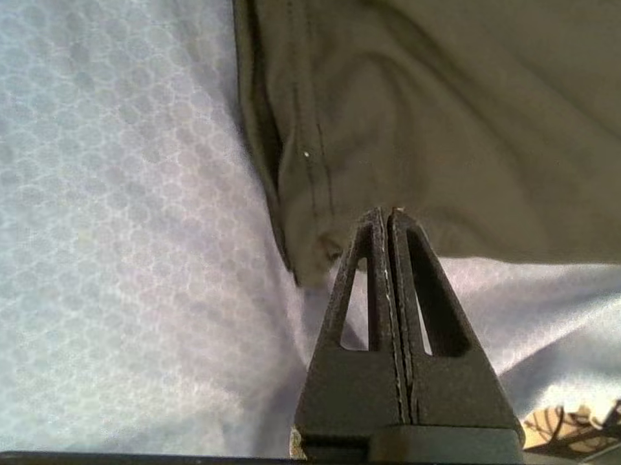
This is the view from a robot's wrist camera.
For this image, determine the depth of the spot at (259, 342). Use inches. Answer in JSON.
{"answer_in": 7.6}

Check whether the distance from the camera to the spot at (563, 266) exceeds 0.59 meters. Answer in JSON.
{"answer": false}

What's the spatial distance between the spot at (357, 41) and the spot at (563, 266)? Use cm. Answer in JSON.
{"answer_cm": 17.9}

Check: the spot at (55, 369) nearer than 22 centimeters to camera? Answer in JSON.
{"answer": true}

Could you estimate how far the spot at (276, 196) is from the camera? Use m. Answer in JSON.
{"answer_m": 0.174}

